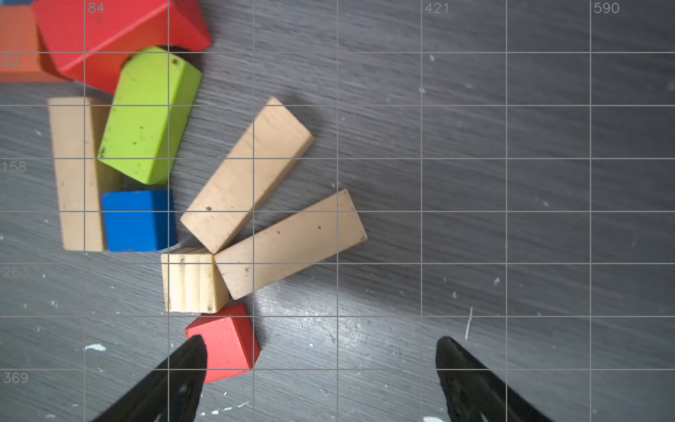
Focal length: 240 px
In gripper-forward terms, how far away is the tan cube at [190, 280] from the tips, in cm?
3.3 cm
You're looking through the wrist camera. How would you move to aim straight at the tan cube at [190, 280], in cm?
6.8 cm left, 0.3 cm up
